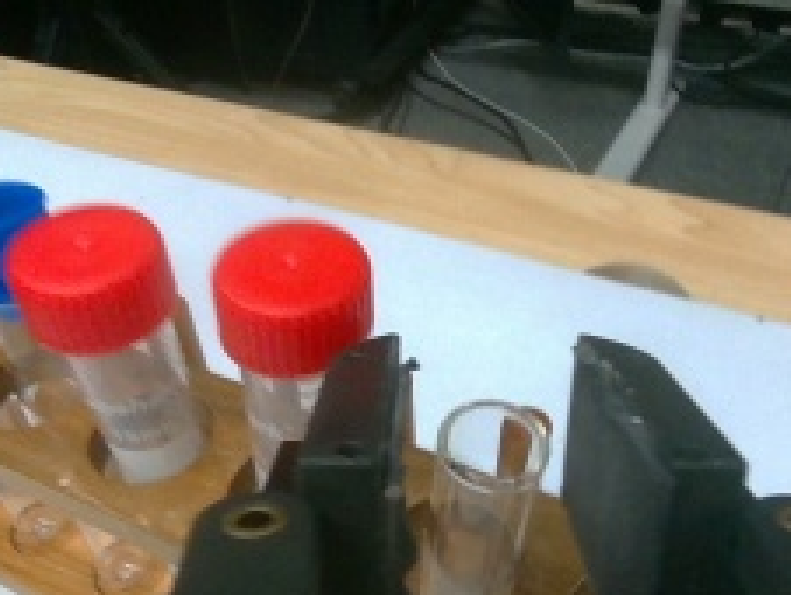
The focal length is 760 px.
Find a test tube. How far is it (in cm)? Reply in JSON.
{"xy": [292, 274], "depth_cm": 9.7}
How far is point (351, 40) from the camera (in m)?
1.508
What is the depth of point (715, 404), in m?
0.248
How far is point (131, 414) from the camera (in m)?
0.117
